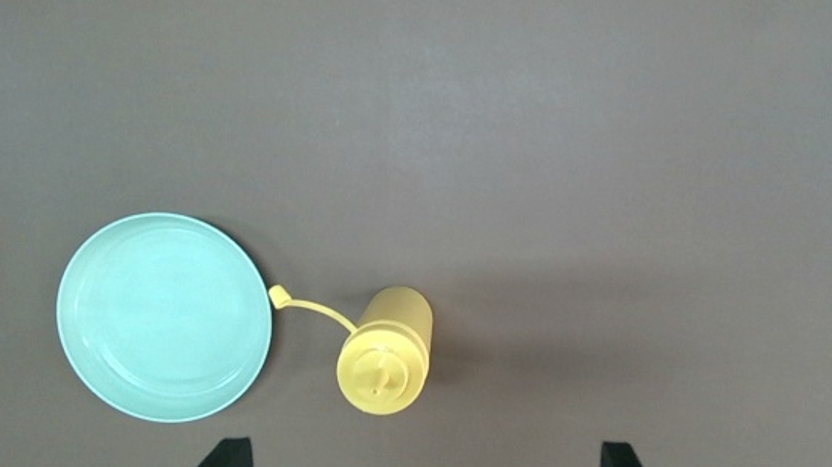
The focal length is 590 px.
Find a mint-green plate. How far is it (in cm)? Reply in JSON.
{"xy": [164, 307], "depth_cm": 56.0}
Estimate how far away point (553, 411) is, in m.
0.577
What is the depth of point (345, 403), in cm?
57.9
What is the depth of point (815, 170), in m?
0.551
